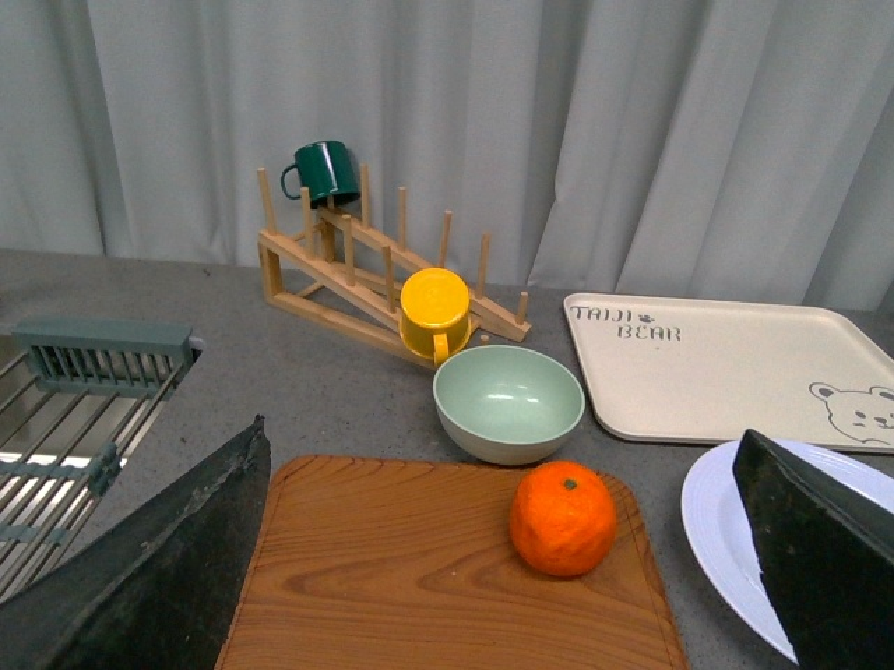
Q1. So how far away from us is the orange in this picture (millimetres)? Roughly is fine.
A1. 367 millimeters

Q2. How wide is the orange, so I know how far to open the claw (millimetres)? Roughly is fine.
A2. 74 millimeters

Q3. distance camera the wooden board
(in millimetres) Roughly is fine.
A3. 408 millimeters

